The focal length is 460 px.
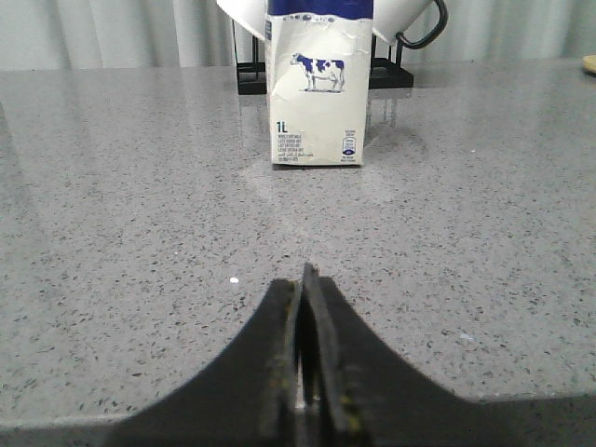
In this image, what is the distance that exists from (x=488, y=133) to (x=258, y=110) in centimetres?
24.0

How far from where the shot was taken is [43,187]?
0.339 metres

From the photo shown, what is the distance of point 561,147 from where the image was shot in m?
0.397

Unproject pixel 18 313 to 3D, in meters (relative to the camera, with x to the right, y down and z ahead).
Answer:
(-0.132, 0.052, 0.216)

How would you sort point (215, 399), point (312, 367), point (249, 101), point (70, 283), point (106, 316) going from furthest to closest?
point (249, 101)
point (70, 283)
point (106, 316)
point (312, 367)
point (215, 399)

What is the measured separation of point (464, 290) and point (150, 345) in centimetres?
14.9

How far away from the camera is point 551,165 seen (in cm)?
36.4

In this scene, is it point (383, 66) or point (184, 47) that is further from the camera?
point (184, 47)

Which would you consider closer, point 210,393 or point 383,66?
point 210,393

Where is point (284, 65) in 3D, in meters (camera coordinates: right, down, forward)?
(-0.010, -0.097, 0.324)

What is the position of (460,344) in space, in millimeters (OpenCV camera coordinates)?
(69, 60, 195)

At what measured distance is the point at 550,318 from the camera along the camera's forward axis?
20.8 cm

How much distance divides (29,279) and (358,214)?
190 millimetres

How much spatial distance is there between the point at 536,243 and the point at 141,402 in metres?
0.221

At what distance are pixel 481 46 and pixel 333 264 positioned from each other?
0.650 metres

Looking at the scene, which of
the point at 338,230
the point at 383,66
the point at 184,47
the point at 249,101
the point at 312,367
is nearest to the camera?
the point at 312,367

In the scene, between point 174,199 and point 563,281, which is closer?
point 563,281

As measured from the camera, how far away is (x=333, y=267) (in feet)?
0.803

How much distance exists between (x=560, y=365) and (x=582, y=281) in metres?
0.066

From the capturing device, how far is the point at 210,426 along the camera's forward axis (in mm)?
58

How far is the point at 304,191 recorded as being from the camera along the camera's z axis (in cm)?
32.6

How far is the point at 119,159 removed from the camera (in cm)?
38.5

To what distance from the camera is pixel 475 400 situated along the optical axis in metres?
0.170
